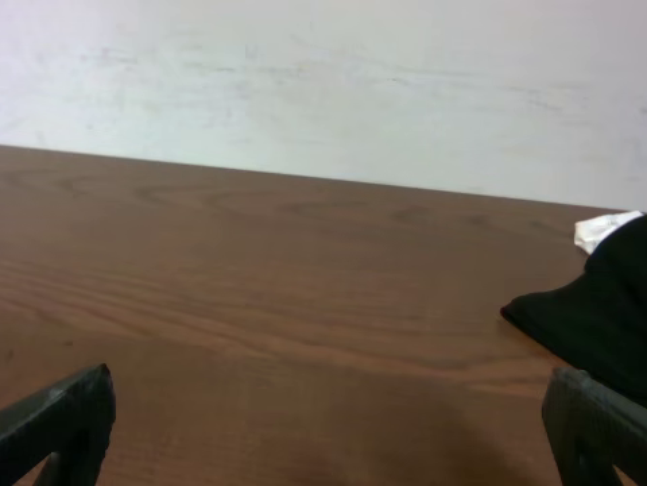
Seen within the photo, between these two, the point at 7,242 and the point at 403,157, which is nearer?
the point at 7,242

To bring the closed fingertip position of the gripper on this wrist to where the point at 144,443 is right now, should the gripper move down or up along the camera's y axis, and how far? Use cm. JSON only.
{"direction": "down", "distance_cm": 8.6}

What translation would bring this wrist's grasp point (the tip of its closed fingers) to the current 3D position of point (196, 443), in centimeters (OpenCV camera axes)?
(-7.8, 8.7, 17.0)

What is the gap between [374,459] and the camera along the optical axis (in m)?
0.260

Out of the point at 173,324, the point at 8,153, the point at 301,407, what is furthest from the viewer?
the point at 8,153

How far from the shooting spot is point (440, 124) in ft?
1.811

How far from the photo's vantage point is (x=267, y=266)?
16.89 inches

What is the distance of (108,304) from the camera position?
0.371 metres

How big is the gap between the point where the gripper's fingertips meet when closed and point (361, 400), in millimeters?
217

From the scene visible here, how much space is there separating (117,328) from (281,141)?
0.344 meters

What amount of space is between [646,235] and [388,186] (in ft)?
0.981

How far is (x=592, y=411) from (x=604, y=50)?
0.546m

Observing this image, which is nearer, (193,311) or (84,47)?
(193,311)

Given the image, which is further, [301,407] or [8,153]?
[8,153]

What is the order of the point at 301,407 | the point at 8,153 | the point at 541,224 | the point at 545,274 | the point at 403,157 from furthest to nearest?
1. the point at 8,153
2. the point at 403,157
3. the point at 541,224
4. the point at 545,274
5. the point at 301,407

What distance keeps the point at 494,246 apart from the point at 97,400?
45.7 cm

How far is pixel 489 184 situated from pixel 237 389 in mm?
434

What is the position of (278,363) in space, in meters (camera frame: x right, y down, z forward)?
(-0.033, 0.089, 0.322)

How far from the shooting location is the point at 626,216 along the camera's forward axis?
471 mm

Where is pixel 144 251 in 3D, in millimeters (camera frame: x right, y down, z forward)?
(-180, 9, 443)

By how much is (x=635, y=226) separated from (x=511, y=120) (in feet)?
0.611

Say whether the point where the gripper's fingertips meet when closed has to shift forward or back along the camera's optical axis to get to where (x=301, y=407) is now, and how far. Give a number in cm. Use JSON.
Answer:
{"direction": "forward", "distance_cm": 19.6}

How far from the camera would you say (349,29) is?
0.517m

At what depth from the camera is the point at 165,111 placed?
609 mm

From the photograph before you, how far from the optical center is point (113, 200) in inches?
21.02

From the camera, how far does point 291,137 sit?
0.593 meters

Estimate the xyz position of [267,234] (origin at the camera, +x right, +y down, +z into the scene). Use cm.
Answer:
(-6.1, -1.0, 48.3)
